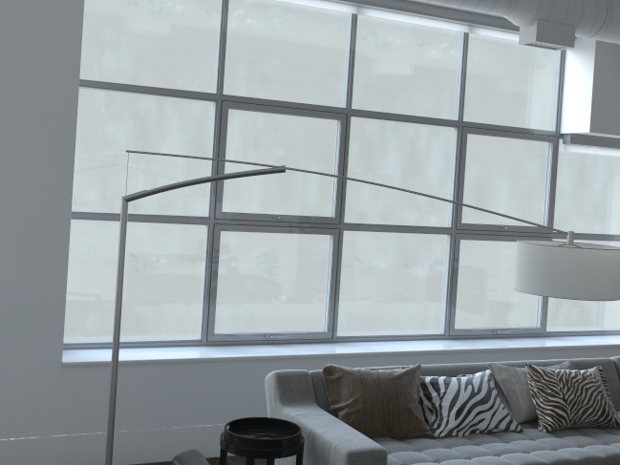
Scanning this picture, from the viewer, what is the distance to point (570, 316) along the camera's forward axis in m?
27.4

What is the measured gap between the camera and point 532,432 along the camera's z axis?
4.52m

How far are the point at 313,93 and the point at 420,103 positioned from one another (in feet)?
12.5

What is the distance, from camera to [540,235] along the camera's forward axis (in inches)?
252

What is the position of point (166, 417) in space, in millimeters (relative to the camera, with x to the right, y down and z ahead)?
(-823, 1064, 4958)

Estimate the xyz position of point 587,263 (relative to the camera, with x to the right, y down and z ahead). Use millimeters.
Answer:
(1076, 118, 3253)

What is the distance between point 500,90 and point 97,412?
926 inches

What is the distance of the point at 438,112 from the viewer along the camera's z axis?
82.9ft

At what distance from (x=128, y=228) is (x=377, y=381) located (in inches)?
601

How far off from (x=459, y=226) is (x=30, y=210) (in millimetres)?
2983

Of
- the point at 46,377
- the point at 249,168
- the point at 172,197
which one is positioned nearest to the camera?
the point at 46,377

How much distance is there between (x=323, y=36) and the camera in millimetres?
22929

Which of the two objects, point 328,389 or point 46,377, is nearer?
point 328,389

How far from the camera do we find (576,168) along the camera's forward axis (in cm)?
2676

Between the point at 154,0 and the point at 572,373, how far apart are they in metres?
16.4

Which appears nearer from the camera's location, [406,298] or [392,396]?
[392,396]

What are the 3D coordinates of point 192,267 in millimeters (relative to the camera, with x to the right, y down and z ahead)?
(-2773, 829, 20200)

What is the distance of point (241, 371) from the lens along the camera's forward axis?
202 inches

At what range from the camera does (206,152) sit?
20.2 meters

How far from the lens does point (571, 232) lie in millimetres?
3445

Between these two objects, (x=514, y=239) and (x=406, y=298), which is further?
(x=406, y=298)

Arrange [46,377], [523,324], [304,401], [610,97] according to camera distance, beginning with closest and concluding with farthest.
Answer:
[304,401] → [46,377] → [610,97] → [523,324]

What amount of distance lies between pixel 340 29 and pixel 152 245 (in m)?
7.58
